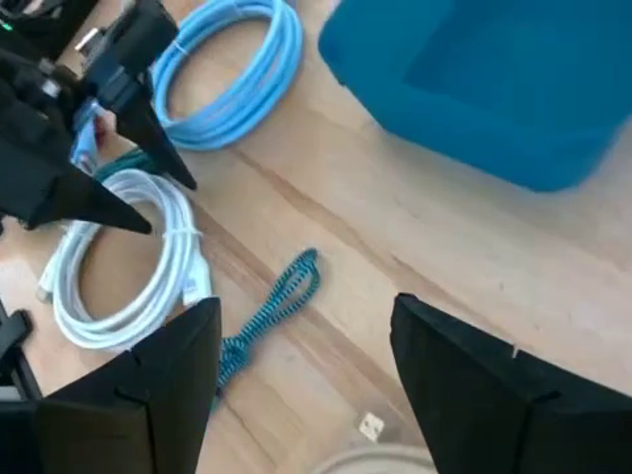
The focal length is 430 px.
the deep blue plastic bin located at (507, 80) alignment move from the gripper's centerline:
right: 11.4 centimeters; up: 5.5 centimeters
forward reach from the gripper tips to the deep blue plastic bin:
13.4 centimeters
